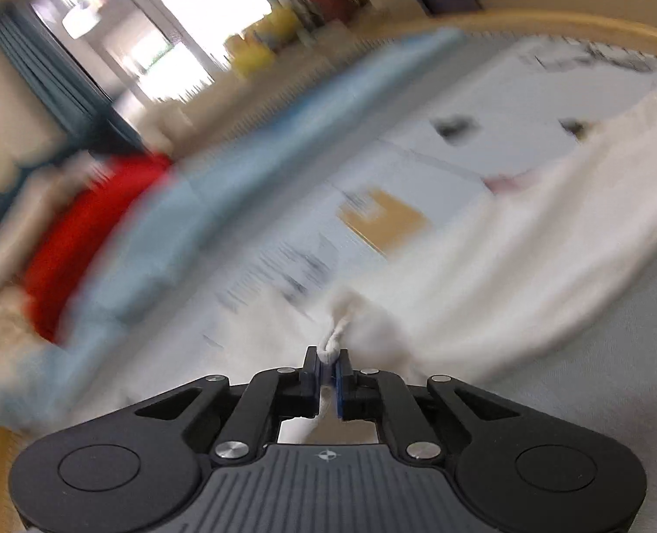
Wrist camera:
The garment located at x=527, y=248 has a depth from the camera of 21.8 centimetres.
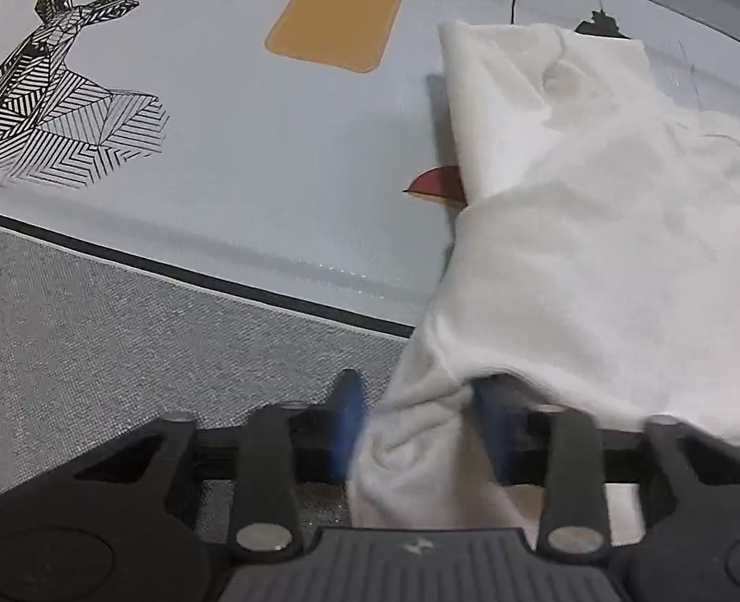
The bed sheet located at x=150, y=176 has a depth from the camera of 20.3 centimetres.
